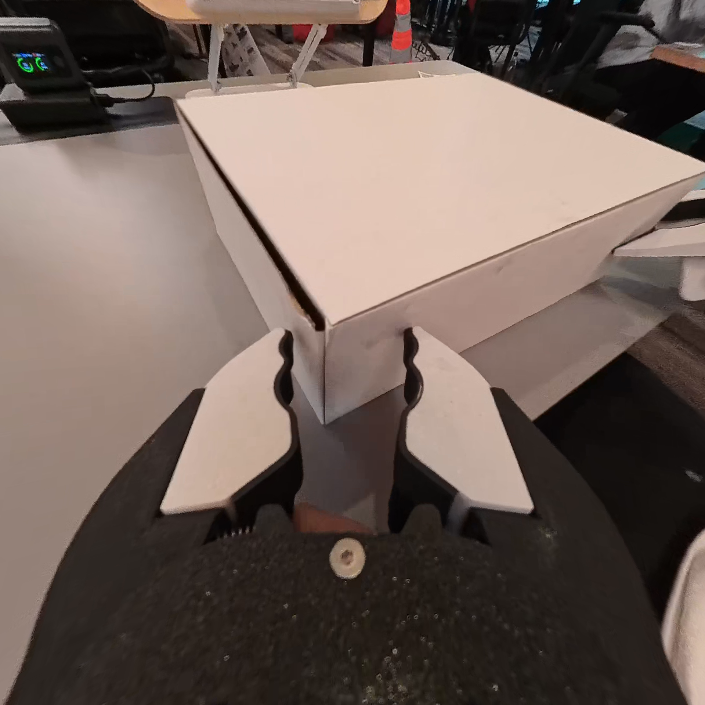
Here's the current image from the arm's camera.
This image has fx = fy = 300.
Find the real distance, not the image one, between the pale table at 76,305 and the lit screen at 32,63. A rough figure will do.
Roughly 40 centimetres.
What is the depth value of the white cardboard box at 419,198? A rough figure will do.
Roughly 16 centimetres.
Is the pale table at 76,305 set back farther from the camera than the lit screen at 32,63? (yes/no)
No.
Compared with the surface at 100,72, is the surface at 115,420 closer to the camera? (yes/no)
Yes.
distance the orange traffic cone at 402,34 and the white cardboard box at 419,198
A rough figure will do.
Roughly 204 centimetres.
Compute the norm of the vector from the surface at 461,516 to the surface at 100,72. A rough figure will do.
Roughly 194 centimetres.
